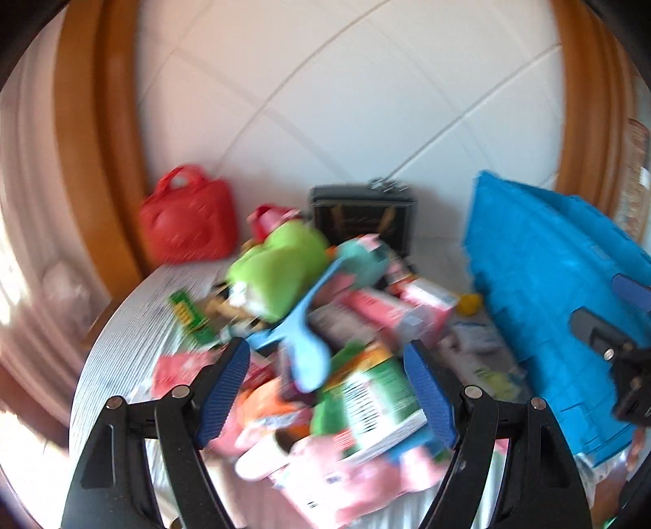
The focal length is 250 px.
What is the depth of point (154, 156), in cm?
63.8
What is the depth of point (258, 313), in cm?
42.4
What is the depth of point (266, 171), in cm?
69.8
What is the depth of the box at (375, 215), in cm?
66.6
